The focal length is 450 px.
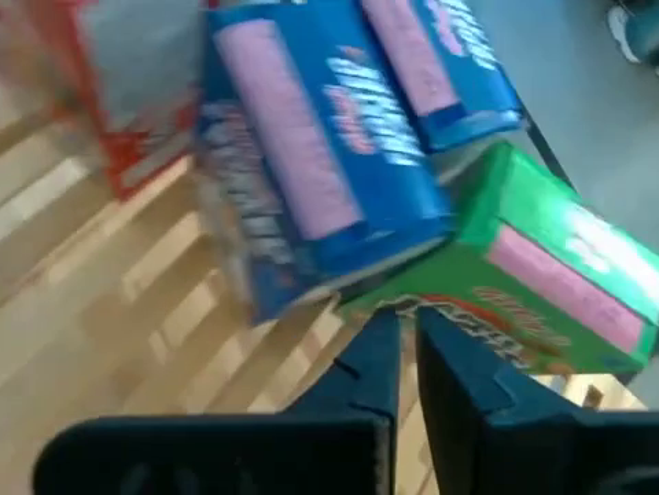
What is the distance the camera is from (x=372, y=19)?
0.404ft

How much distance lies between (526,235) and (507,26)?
2.12 m

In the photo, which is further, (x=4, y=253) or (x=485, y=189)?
(x=4, y=253)

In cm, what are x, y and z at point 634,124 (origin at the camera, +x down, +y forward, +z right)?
(-59.3, 199.9, 147.1)

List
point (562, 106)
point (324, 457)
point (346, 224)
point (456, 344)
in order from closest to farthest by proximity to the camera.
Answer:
point (324, 457) → point (456, 344) → point (346, 224) → point (562, 106)

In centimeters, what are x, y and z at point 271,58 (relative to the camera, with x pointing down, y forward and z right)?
(-4.9, 11.6, -1.5)

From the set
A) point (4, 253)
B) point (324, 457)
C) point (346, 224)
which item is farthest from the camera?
point (4, 253)

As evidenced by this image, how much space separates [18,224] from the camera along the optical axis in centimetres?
20.0

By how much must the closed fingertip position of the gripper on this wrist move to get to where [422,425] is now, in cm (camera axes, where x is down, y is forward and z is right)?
(7.6, 12.5, 2.9)

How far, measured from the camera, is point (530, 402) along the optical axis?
2.33 inches

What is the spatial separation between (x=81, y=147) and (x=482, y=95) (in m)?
0.16

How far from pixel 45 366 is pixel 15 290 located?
0.03 metres

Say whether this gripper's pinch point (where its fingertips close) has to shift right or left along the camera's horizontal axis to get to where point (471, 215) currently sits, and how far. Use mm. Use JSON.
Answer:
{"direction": "right", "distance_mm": 18}

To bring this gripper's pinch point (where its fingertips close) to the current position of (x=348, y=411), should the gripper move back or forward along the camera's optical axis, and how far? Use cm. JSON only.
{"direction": "back", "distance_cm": 4.9}

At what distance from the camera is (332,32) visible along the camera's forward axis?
118mm

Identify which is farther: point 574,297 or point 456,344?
point 574,297

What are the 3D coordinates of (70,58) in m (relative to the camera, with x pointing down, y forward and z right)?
(-0.049, 0.121, -0.067)

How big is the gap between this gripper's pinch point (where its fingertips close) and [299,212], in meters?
0.04

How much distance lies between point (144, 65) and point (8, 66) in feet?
0.21

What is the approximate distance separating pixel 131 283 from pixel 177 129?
7.2 cm

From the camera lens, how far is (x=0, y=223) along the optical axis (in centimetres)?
19.8

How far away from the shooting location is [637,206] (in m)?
1.87

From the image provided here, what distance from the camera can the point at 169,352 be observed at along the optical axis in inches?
8.02

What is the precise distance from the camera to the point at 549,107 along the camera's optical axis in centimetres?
182.7

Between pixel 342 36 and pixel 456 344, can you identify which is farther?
pixel 342 36

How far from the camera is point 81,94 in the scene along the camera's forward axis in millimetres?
134

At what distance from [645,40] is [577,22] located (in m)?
0.45
